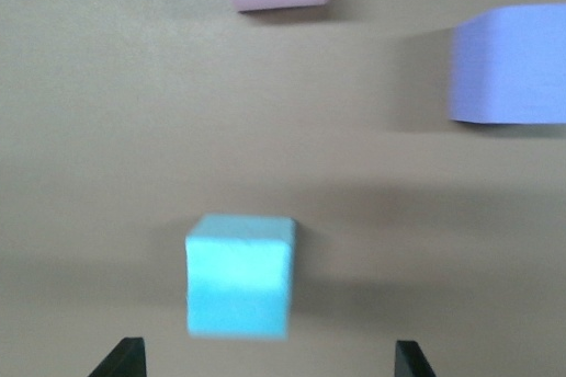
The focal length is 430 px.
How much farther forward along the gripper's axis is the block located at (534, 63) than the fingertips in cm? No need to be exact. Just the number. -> 7
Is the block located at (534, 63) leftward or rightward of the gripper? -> right
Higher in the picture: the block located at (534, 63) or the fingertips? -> the block located at (534, 63)
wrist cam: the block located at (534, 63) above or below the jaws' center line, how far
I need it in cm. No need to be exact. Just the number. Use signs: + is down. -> -12
